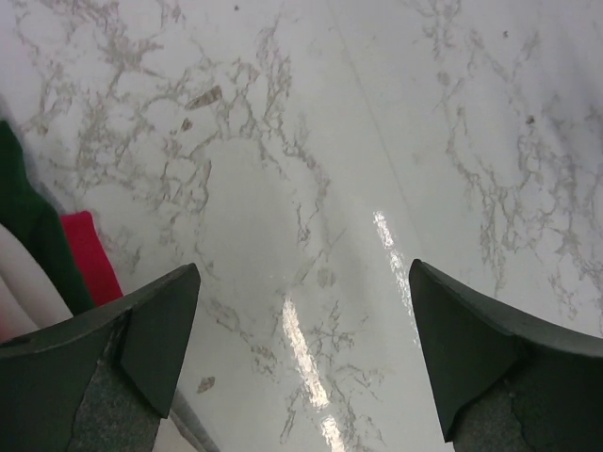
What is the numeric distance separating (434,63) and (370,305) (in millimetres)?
204

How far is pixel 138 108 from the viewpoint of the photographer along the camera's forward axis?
0.213 meters

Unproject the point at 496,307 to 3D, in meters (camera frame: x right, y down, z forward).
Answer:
(0.050, 0.021, 0.097)

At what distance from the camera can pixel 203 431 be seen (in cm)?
19.6

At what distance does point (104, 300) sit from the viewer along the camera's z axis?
0.173 meters

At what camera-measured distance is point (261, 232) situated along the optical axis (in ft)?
0.741

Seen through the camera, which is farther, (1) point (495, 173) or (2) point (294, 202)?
(1) point (495, 173)

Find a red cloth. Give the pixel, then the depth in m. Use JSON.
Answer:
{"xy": [89, 257], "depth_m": 0.177}

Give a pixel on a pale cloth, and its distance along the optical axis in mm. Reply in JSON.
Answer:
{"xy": [24, 283], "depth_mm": 132}

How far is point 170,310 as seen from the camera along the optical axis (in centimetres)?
11.8

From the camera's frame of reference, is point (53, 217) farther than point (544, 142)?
No

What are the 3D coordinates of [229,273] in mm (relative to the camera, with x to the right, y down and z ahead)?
(-45, 27, 215)

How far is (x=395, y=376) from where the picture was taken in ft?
0.791

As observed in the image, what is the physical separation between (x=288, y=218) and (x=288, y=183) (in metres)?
0.023

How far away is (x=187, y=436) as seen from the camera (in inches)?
7.49

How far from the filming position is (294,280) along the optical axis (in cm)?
22.8

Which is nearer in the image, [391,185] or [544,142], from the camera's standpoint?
[391,185]

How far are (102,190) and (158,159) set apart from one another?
35 mm

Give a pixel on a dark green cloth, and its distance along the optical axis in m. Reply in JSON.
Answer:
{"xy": [24, 221], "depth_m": 0.141}

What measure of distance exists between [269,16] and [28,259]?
0.695 ft
